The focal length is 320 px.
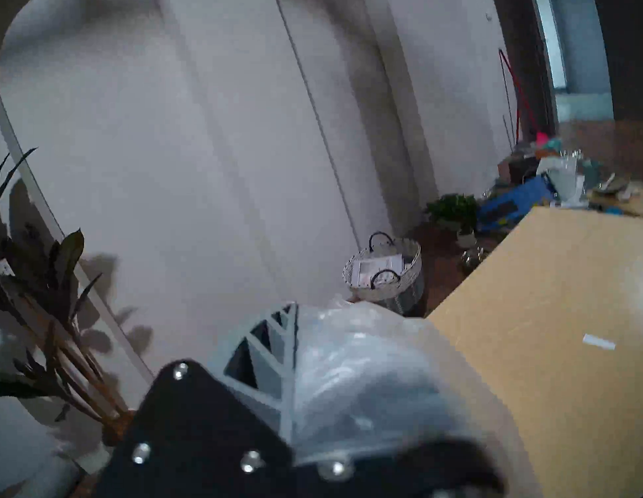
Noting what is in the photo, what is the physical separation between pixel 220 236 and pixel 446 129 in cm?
170.9

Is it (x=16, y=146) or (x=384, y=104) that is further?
(x=384, y=104)

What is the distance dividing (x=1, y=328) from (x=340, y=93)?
2050 mm

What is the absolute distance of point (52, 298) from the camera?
3.339ft

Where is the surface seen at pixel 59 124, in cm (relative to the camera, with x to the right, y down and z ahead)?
(-108.4, -50.1, 111.5)

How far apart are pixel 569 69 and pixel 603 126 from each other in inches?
97.28

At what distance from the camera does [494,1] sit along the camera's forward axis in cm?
268.8

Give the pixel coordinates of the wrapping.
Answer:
(365,371)

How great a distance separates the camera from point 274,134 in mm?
1484

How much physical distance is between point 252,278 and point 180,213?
0.52 metres

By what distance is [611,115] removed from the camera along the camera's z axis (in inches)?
124.71

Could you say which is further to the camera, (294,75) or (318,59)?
(318,59)

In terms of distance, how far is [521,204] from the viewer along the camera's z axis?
186.2 centimetres

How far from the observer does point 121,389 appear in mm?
1302

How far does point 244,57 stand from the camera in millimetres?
1323

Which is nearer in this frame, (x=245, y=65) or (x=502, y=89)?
(x=245, y=65)

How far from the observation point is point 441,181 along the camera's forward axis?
2.23 m

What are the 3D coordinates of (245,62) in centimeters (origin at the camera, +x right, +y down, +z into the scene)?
(-33.6, -83.9, 133.1)
